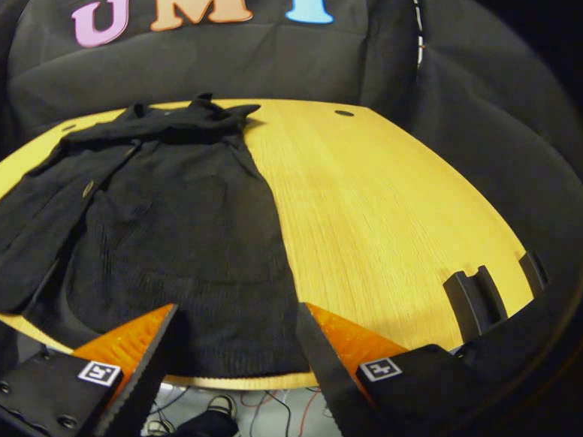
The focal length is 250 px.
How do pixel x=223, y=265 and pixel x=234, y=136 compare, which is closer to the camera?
It's pixel x=223, y=265.
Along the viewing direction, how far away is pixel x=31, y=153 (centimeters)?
30.5 cm, roughly.
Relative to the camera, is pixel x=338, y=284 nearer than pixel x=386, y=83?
yes
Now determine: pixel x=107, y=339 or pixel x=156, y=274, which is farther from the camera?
It's pixel x=156, y=274.
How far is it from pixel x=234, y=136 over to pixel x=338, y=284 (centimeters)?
I get 28.3 cm.
